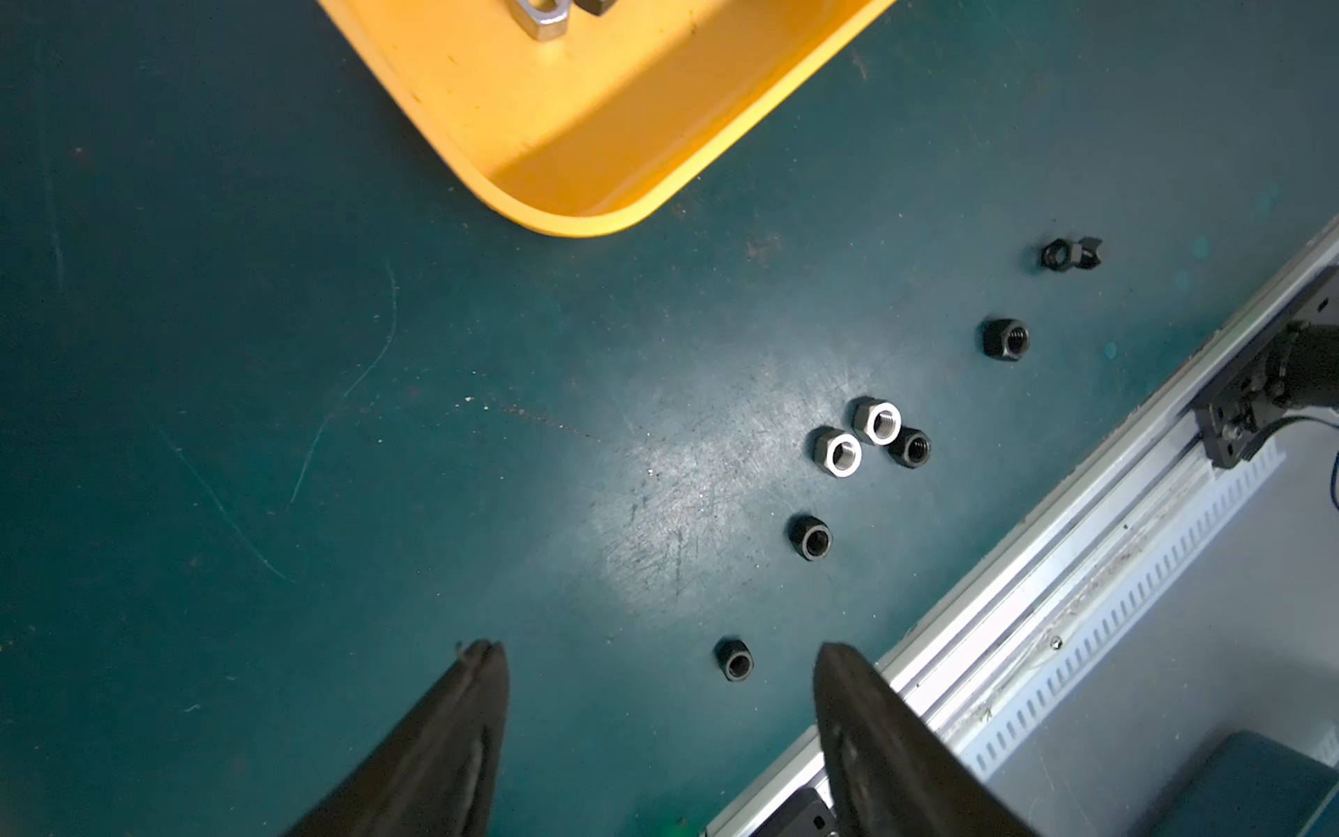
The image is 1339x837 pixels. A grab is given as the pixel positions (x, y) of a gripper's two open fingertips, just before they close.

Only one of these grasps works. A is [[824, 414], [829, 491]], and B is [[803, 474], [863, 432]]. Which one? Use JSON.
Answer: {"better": "A", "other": "blocked"}

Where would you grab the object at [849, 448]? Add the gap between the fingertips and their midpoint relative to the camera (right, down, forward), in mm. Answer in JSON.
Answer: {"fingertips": [[832, 409], [836, 493]], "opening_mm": 49, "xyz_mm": [103, 26, 280]}

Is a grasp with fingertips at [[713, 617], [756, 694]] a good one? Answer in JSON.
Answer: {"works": true}

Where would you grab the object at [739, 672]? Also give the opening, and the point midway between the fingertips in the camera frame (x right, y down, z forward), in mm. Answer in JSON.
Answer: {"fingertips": [[706, 681], [759, 634]], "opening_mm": 40, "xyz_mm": [42, 140, 277]}

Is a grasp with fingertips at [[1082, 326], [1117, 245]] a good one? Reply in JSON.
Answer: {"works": false, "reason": "misses"}

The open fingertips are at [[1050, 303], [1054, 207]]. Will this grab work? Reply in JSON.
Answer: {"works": true}

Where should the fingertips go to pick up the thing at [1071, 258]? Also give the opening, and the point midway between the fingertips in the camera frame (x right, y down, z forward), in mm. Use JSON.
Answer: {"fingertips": [[1064, 288], [1068, 221]], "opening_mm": 40, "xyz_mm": [271, -94, 313]}

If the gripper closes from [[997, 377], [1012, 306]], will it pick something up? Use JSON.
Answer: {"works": true}

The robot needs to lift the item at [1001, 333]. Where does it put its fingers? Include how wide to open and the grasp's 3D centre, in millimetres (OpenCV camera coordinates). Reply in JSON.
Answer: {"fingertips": [[997, 378], [1004, 303]], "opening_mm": 46, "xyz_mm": [222, -39, 307]}

